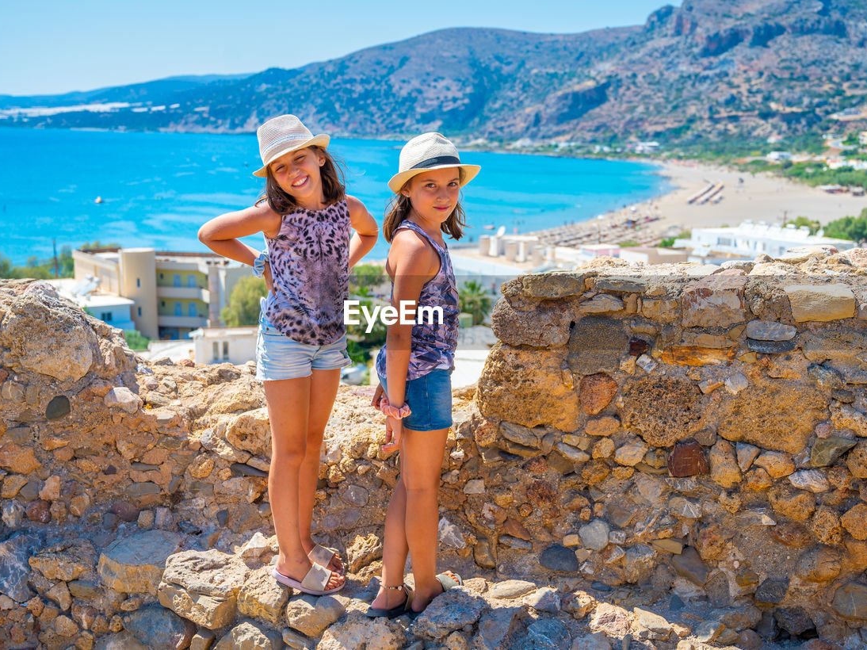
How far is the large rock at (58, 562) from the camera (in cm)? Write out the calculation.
Endpoints: (42, 574), (92, 545)
Real size ≈ 26.8 cm
Apparent size = √((92 - 42)² + (574 - 545)²) = 58 px
Focal length ≈ 760 px
Distance = focal length × real size / apparent size = 760 × 26.8 / 58 = 351.2 cm
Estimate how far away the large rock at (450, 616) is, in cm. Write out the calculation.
Endpoints: (412, 631), (483, 597)
Real size ≈ 31.5 cm
Apparent size = √((483 - 412)² + (631 - 597)²) = 79 px
Distance = focal length × real size / apparent size = 760 × 31.5 / 79 = 303.0 cm
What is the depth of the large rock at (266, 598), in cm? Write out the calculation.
Endpoints: (272, 566), (255, 618)
Real size ≈ 23.5 cm
Apparent size = √((272 - 255)² + (618 - 566)²) = 55 px
Distance = focal length × real size / apparent size = 760 × 23.5 / 55 = 324.7 cm
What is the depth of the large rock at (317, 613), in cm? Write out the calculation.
Endpoints: (286, 612), (345, 612)
Real size ≈ 24.7 cm
Apparent size = 345 - 286 = 59 px
Distance = focal length × real size / apparent size = 760 × 24.7 / 59 = 318.2 cm
